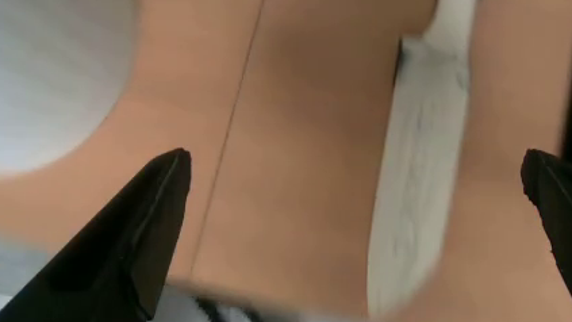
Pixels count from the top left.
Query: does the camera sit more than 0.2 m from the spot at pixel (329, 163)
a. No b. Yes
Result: b. Yes
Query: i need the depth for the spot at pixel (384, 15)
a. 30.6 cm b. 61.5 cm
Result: a. 30.6 cm
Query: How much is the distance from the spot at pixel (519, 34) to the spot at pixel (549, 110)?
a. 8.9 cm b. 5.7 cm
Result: b. 5.7 cm
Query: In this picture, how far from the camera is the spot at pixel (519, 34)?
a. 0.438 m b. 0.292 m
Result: b. 0.292 m
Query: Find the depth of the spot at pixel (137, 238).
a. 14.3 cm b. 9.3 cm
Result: b. 9.3 cm
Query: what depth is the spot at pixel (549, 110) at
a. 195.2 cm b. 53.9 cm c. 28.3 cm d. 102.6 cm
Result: c. 28.3 cm
